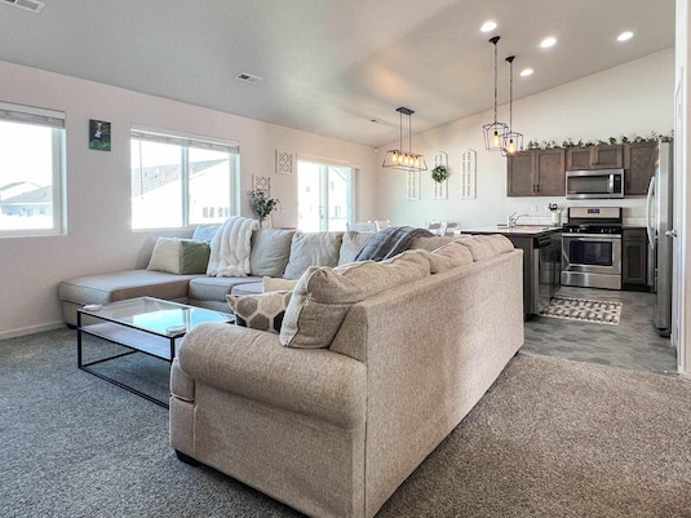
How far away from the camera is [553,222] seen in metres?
6.68

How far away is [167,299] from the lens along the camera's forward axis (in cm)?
396

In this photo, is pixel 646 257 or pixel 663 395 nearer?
pixel 663 395

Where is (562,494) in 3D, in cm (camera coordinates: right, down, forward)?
(82, 89, 167)

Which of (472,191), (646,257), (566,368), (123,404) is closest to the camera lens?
(123,404)

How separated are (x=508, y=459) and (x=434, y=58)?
428 cm

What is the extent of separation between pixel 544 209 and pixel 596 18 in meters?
3.01

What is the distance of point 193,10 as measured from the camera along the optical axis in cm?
328

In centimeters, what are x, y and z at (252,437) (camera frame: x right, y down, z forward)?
(-34, 64, 162)

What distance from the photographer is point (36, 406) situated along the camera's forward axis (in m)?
2.50

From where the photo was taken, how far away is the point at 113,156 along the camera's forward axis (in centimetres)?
436

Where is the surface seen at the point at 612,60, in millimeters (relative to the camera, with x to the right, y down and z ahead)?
(3724, -2771, 5899)

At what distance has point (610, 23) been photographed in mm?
4731

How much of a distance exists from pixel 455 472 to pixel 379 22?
3.64 meters

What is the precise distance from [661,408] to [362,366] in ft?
6.58

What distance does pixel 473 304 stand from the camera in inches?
89.2

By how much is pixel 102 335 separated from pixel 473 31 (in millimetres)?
4275

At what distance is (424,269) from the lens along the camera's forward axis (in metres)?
1.95

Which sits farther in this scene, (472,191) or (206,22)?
(472,191)

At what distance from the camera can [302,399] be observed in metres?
1.40

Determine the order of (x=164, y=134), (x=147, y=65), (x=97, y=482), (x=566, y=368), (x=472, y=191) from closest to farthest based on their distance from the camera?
(x=97, y=482), (x=566, y=368), (x=147, y=65), (x=164, y=134), (x=472, y=191)

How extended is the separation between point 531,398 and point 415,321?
1.28 m

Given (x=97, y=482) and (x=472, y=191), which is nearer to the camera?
(x=97, y=482)
